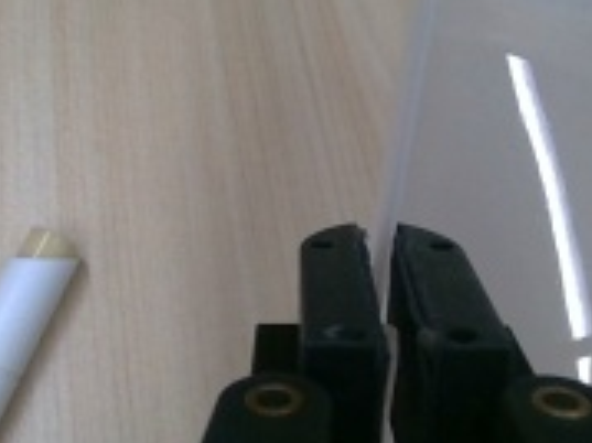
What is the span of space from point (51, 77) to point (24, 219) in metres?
0.035

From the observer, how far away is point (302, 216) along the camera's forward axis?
0.167m

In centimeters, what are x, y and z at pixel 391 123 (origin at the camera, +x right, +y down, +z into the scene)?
(2.4, -2.4, 17.9)

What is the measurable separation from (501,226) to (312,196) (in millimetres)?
45

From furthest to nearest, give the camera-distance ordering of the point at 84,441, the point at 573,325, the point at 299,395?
the point at 573,325 > the point at 84,441 > the point at 299,395

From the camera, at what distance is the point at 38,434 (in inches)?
5.57

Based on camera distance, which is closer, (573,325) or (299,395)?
(299,395)

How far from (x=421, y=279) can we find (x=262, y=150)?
9.3 centimetres

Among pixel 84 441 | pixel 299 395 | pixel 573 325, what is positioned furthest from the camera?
pixel 573 325

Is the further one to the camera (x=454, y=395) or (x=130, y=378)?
(x=130, y=378)

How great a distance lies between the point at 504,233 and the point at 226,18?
3.41 inches

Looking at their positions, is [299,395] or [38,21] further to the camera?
[38,21]

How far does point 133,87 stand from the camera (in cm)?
17.1

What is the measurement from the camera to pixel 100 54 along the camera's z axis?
0.172 meters

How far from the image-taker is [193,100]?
0.565 ft

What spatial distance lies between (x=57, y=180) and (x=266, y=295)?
53 mm

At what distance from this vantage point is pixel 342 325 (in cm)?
7.5

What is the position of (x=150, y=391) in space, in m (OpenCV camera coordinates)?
(-0.030, 0.035, 0.148)

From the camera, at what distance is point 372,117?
0.180 metres

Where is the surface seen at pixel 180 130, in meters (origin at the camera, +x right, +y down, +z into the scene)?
(-0.027, -0.021, 0.169)

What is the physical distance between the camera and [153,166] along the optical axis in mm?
165

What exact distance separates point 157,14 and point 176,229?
5.6 cm

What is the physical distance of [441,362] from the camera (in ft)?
0.231
